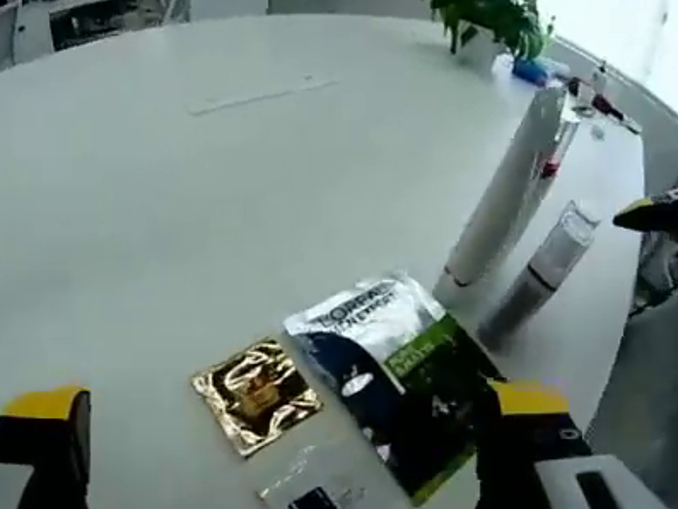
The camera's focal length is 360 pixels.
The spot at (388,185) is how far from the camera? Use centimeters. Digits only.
39.5

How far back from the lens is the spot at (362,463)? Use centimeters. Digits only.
19.6

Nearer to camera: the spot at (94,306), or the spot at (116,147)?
spot at (94,306)

